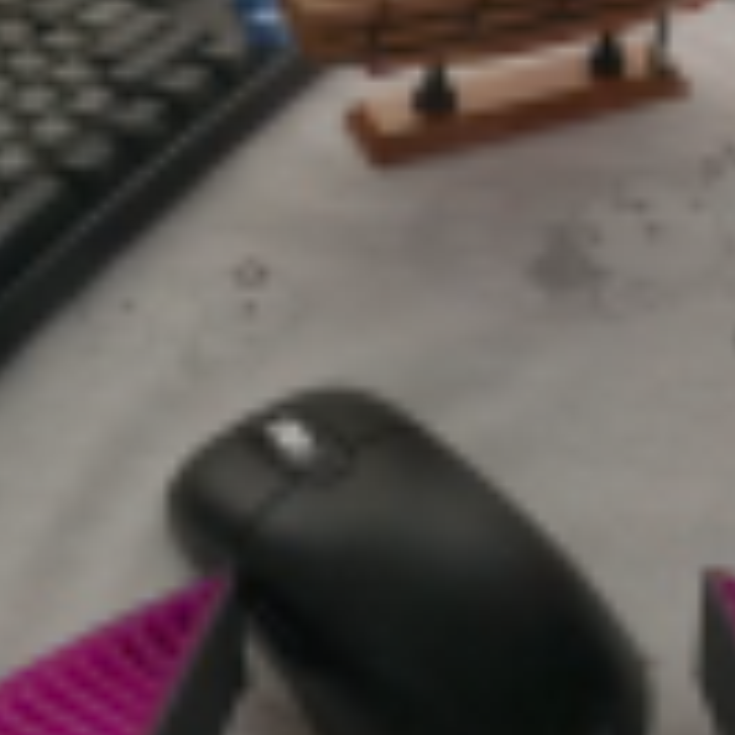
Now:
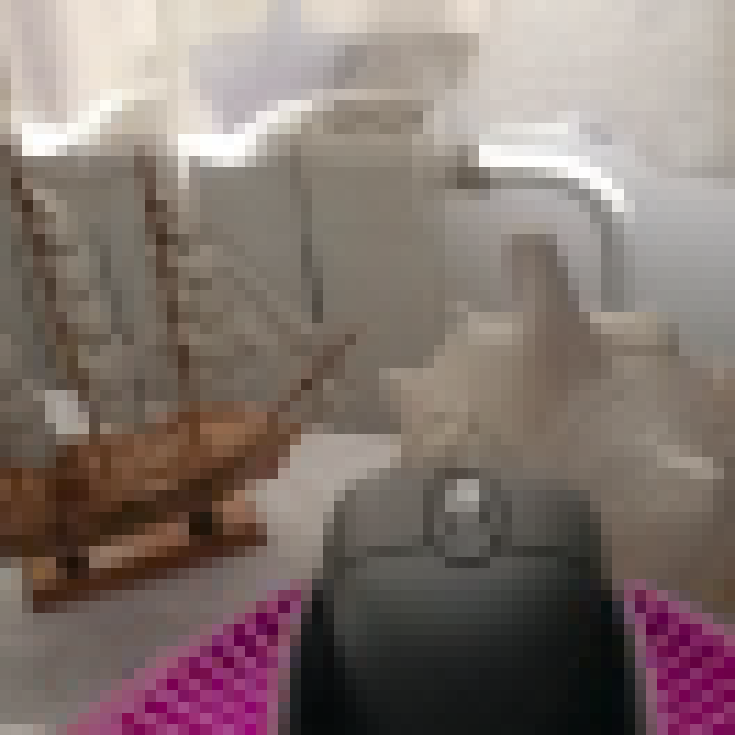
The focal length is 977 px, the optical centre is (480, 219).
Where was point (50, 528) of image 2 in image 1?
[465, 9]
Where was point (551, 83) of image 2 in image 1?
out of view
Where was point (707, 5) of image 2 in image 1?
out of view
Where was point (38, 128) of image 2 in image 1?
out of view
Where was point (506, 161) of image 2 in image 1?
out of view
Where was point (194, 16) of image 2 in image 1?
out of view
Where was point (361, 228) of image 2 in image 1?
out of view
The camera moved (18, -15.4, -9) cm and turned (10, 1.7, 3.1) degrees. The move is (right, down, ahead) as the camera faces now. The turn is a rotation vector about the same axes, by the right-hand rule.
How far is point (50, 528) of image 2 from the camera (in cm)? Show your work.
Same point in image 1: (465, 9)
Lens distortion: too large to triangulate
Estimated depth ≈ 40.2 cm
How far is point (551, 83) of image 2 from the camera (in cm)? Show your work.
Same point in image 1: out of view, so can't triangulate
Estimated depth ≈ 61.9 cm
